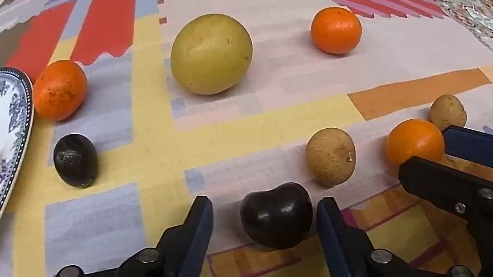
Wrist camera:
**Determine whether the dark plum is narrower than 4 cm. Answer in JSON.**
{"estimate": true}

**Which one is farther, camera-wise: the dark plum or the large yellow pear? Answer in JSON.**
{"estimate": "large yellow pear"}

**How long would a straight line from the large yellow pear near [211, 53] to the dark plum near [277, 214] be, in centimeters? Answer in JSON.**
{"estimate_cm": 9.0}

